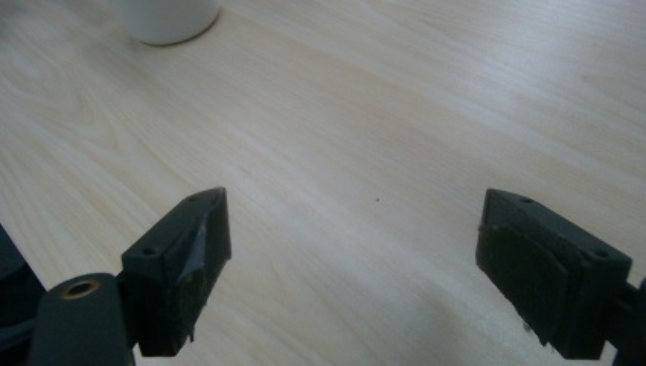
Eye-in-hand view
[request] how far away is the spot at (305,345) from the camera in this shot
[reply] 12.4cm
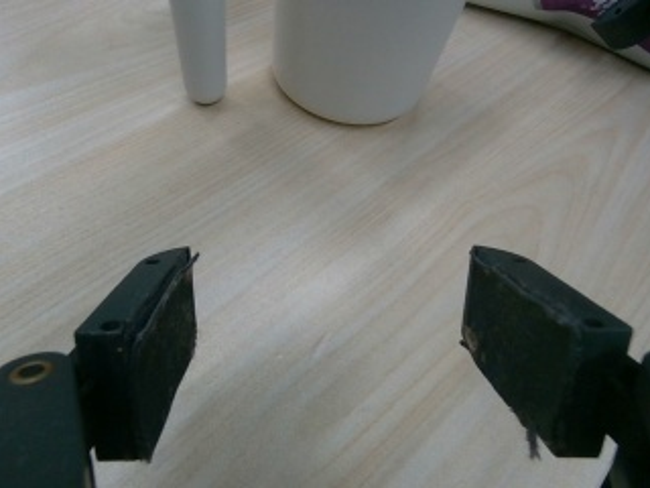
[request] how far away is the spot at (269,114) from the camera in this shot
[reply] 18.6cm
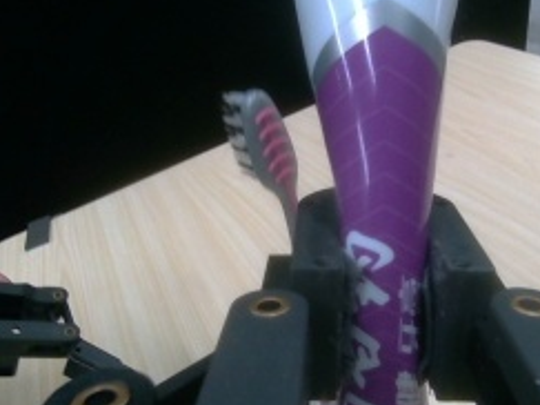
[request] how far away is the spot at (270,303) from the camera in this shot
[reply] 7.1cm
